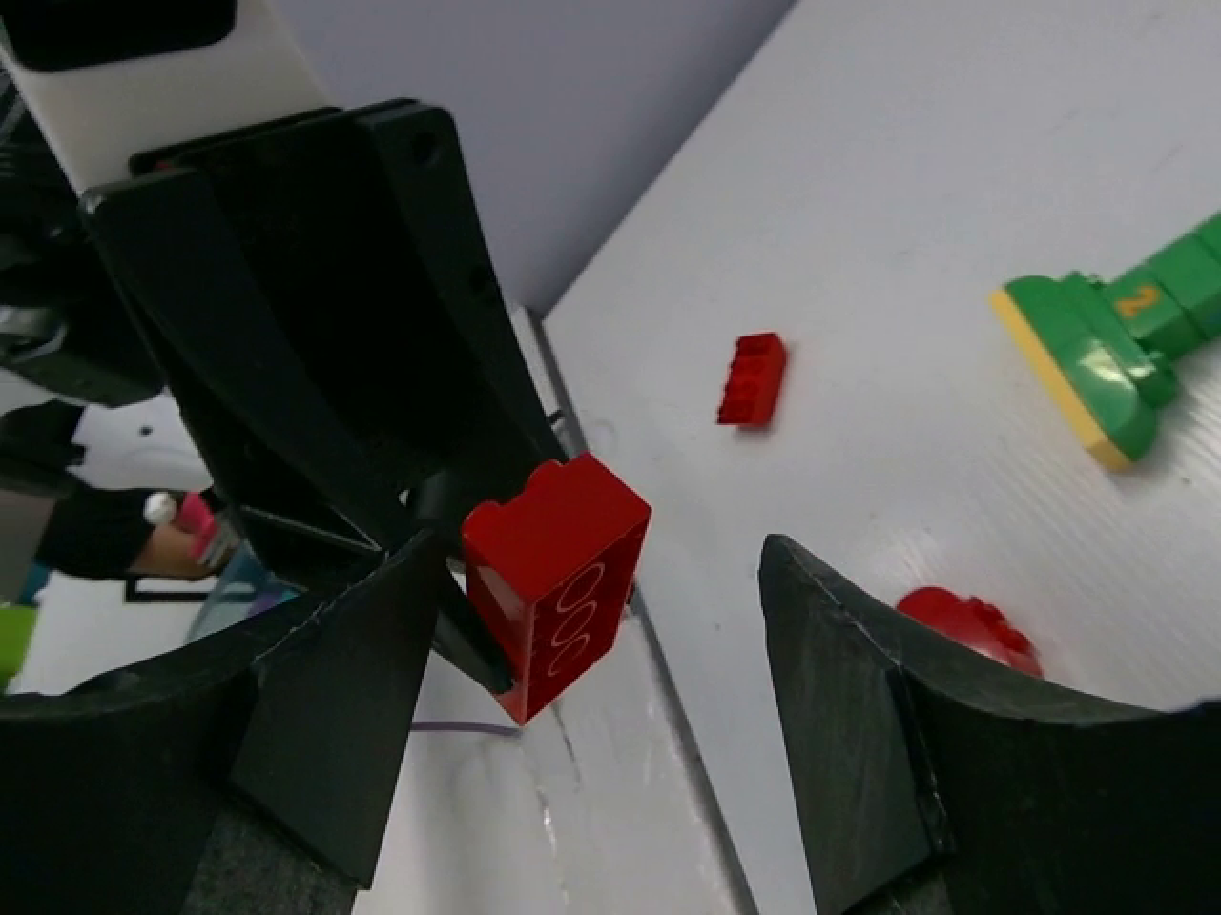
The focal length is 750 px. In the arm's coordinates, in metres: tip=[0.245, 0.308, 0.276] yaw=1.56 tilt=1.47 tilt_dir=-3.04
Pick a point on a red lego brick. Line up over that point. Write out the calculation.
Red lego brick: at (554, 553)
Going straight down, the gripper lands at: (1079, 731)
Error right in the picture ≈ 0.000 m
Error up in the picture ≈ -0.005 m, after correcting for the viewing angle (in raw pixels, the point is above the landing spot)
Picture right, in the arm's axes = (cos(yaw), sin(yaw)) = (cos(1.56), sin(1.56)) = (0.011, 1.000)
Picture up, in the arm's axes = (-sin(yaw), cos(yaw)) = (-1.000, 0.011)
Move = error right * picture right + error up * picture up = 0.000 * (0.011, 1.000) + (-0.005) * (-1.000, 0.011) = (0.005, 0.000) m
Target = tip + move = (0.245, 0.308) + (0.005, 0.000) = (0.250, 0.308) m
Distance to move = sqrt(0.005^2 + 0.000^2) = 0.005 m
Lined up already (within 0.02 m)? 0.005 < 0.02, so yes
